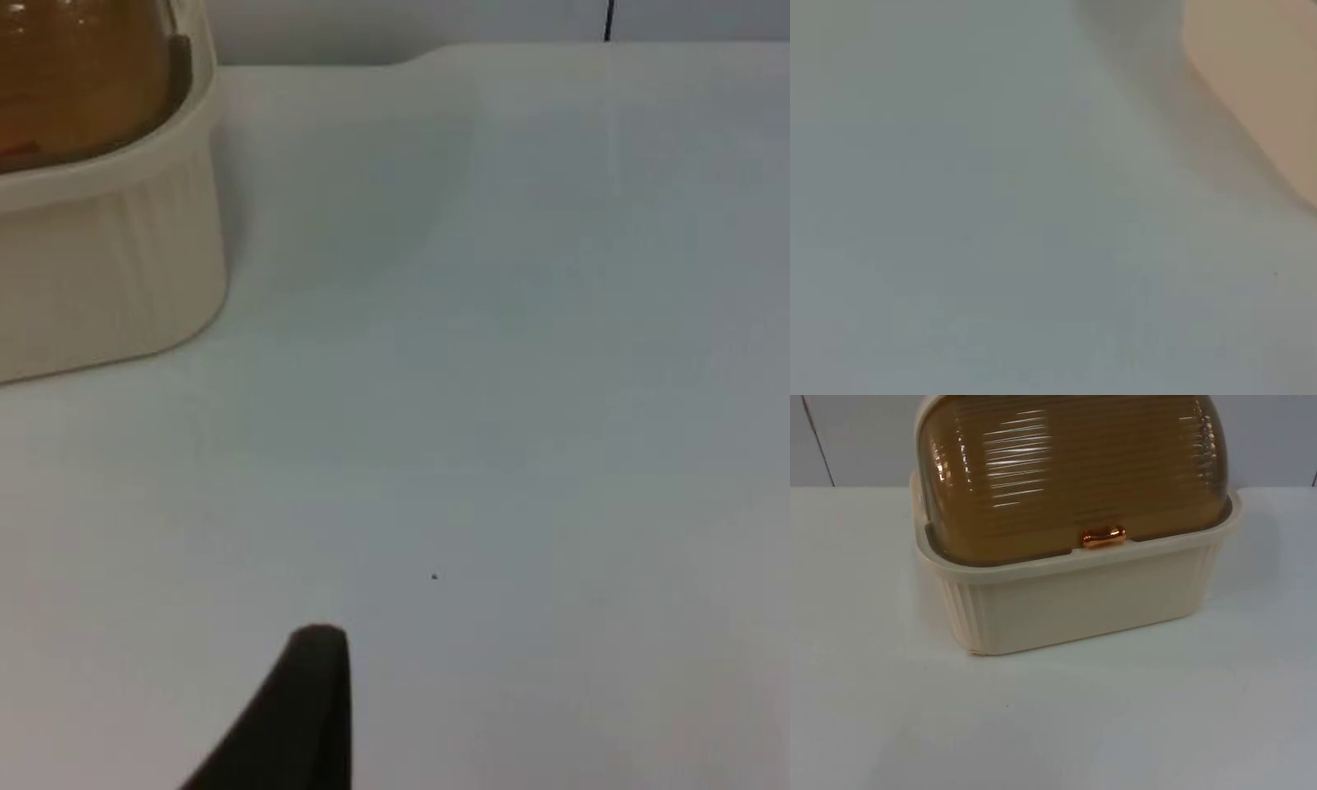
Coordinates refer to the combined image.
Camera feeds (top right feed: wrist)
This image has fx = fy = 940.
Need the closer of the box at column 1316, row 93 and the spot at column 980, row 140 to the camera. The box at column 1316, row 93.
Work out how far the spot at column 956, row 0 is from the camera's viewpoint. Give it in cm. Approx. 65.8 centimetres.
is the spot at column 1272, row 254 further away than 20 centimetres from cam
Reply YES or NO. YES.
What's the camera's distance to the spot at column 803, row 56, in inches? Approx. 24.3 inches.
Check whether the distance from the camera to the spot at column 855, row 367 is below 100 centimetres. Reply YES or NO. YES.
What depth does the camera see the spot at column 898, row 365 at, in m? Approx. 0.444 metres.
